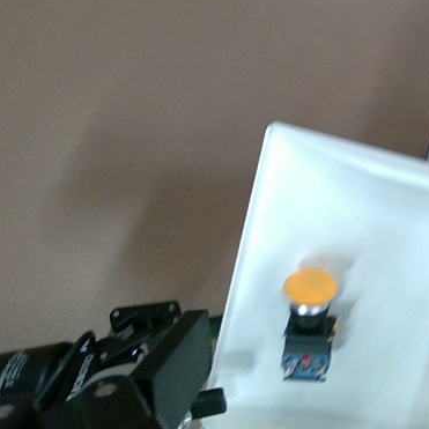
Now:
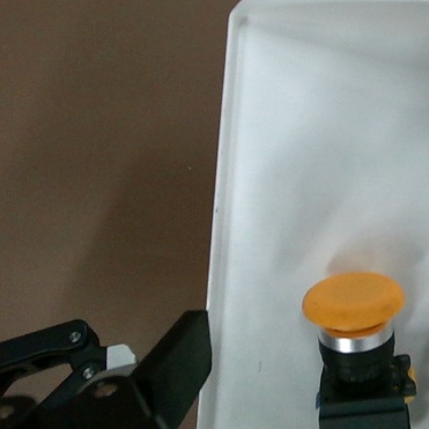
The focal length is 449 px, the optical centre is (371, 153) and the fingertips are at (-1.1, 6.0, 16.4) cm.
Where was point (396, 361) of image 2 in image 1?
[328, 319]
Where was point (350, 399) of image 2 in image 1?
[302, 335]
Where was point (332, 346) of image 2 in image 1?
[296, 311]
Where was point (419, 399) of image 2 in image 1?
[338, 338]
